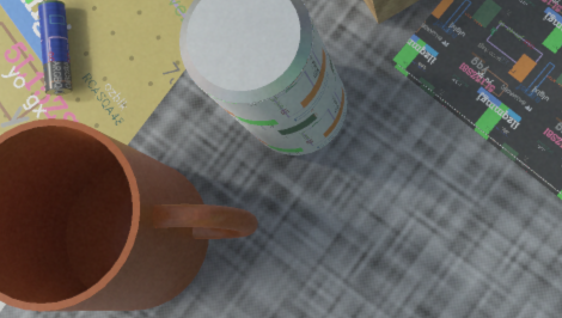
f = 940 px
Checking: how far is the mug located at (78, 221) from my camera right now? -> Looking through the camera, the mug located at (78, 221) is about 19.8 inches away.
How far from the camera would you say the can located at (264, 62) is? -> From the viewpoint of this photo, the can located at (264, 62) is 14.2 inches away.
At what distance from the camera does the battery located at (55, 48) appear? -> The estimated depth of the battery located at (55, 48) from the camera is 20.1 inches.
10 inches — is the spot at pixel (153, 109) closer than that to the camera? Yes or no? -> No.
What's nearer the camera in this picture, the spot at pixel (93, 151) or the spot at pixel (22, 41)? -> In the depth comparison of the spot at pixel (93, 151) and the spot at pixel (22, 41), the closer one is the spot at pixel (93, 151).
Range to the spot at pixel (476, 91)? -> The spot at pixel (476, 91) is at a depth of 18.2 inches.
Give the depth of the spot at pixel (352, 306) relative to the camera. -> The picture puts the spot at pixel (352, 306) at a depth of 18.6 inches.
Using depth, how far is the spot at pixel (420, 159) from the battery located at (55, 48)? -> Taking depth into account, the spot at pixel (420, 159) and the battery located at (55, 48) are 8.0 inches apart.
